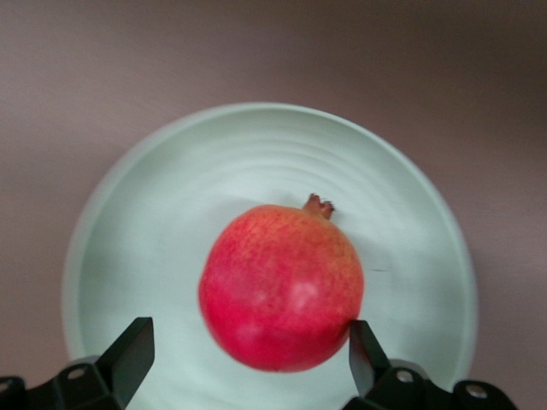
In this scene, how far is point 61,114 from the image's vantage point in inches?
8.64

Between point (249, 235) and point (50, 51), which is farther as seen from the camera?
point (50, 51)

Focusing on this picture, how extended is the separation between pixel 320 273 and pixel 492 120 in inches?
6.01

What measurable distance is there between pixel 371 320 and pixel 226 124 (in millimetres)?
147

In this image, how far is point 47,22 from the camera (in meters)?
0.220

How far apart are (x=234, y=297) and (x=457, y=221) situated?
0.147 metres

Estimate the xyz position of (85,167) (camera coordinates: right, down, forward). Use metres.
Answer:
(-0.126, -0.026, 0.218)

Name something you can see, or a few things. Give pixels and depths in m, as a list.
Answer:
- red pomegranate-like fruit (281,286): 0.135 m
- green plate (154,231): 0.206 m

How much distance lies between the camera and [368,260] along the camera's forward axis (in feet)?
0.666

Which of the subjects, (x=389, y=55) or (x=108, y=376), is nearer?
(x=108, y=376)

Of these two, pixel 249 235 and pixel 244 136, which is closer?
pixel 249 235

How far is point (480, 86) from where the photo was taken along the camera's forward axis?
0.200m

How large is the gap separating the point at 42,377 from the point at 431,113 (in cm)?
30.9

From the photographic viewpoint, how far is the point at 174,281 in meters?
0.209

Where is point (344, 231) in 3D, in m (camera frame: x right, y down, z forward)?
(0.042, 0.016, 0.204)

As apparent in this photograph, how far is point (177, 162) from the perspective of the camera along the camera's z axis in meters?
0.197

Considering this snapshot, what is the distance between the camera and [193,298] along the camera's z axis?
210 millimetres

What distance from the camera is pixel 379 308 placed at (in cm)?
20.2
